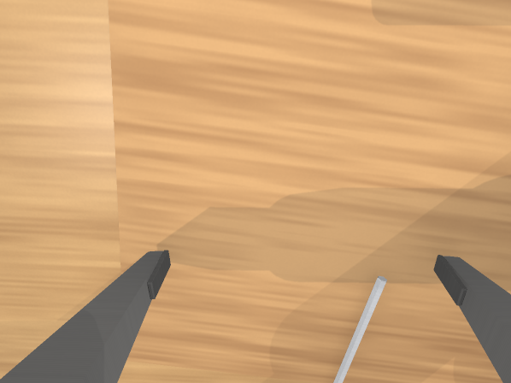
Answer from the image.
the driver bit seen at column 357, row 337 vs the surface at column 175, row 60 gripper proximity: The driver bit seen at column 357, row 337.
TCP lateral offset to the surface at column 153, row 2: Left by 4.6 cm.
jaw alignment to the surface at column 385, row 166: Right by 2.8 cm, up by 3.7 cm.
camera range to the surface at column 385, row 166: 11.7 cm.
